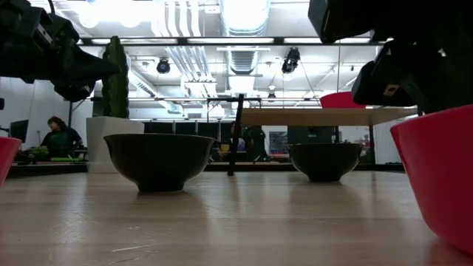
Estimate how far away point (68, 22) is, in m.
0.404
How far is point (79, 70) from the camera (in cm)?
37.8
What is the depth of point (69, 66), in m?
0.373
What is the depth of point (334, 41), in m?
0.200
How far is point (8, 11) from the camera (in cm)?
37.4
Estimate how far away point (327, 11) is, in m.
0.175
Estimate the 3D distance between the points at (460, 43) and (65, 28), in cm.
50.6
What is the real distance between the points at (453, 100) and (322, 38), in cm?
9.7
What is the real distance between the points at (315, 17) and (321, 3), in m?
0.015
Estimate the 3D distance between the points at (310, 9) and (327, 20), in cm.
2.4
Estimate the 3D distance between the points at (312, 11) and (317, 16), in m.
0.011
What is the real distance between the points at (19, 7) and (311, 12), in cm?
46.4
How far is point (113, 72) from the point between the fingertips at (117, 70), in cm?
0.8
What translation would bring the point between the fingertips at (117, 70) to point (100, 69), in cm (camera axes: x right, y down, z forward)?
-1.9, 0.1, -1.5
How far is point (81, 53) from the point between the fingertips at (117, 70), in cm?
5.5
